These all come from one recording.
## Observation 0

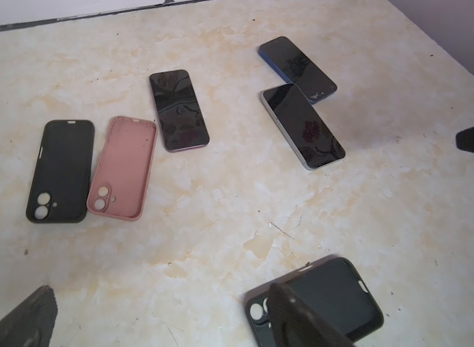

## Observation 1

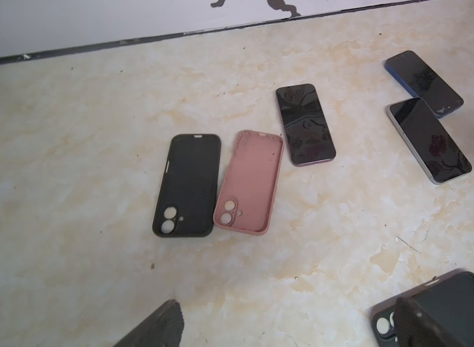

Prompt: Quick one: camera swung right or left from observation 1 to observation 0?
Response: Right.

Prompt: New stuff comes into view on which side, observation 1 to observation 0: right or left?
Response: Right.

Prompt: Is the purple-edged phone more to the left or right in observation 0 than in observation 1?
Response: Left.

